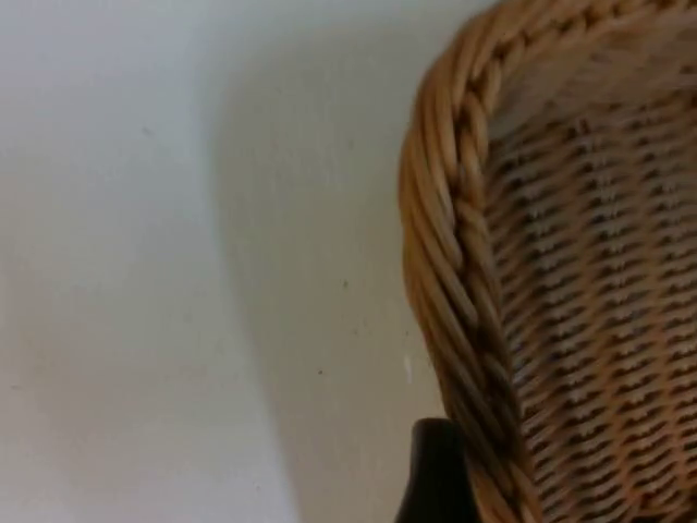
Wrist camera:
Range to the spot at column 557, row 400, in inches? approx. 7.9 in
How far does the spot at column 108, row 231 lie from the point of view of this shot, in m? approx. 0.174 m
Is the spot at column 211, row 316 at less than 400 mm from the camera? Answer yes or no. yes
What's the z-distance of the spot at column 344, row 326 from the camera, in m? approx. 0.192 m
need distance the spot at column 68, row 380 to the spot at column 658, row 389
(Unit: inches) approx. 6.8 in
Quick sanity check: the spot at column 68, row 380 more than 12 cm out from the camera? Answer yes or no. yes
